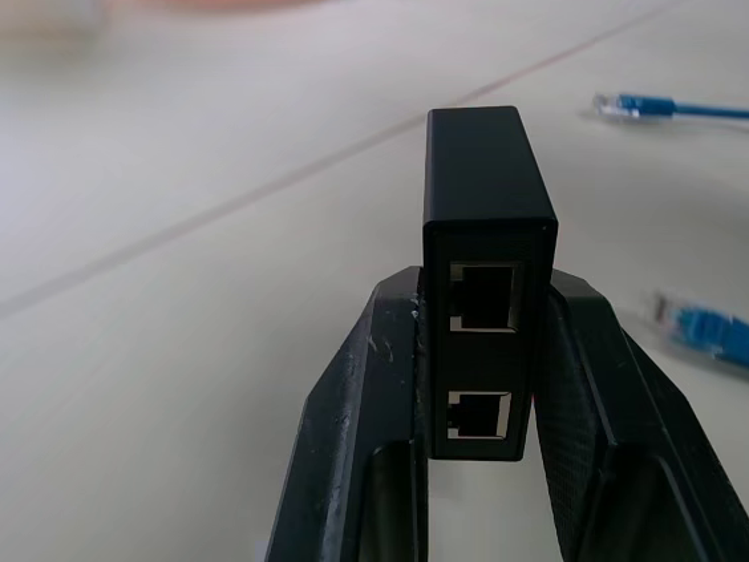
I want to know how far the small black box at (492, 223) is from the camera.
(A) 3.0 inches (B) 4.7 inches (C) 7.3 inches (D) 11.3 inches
(A) 3.0 inches
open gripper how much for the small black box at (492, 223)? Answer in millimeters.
19 millimeters
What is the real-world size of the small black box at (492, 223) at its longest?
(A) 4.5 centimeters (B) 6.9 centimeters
(B) 6.9 centimeters
